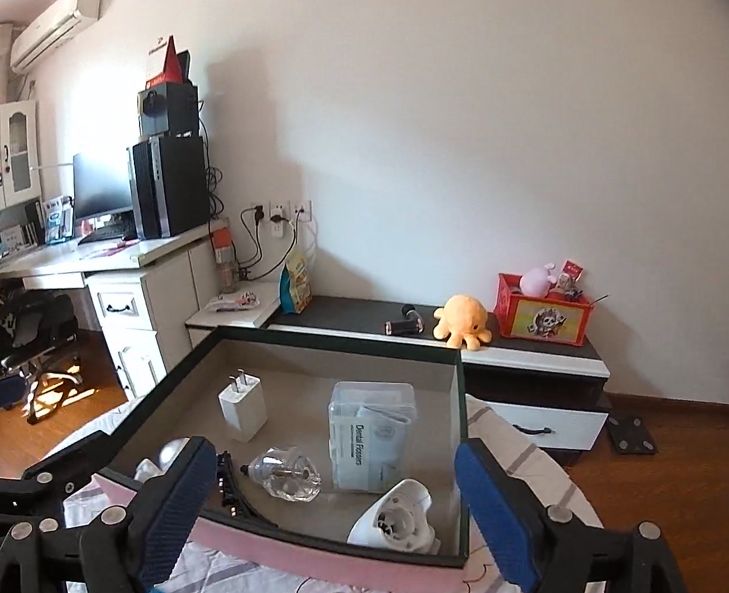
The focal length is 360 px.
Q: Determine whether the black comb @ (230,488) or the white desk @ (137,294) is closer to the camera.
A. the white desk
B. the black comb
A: B. the black comb
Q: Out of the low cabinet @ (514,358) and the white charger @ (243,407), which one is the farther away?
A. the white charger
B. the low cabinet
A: B. the low cabinet
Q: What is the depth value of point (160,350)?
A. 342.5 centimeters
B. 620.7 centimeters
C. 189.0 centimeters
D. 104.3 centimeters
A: D. 104.3 centimeters
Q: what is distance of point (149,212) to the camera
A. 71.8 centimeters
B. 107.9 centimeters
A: B. 107.9 centimeters
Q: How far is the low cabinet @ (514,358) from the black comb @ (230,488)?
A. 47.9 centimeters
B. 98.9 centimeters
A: B. 98.9 centimeters
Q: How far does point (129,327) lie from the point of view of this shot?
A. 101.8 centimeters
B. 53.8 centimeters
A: A. 101.8 centimeters
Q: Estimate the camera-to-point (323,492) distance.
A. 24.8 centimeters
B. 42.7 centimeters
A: A. 24.8 centimeters
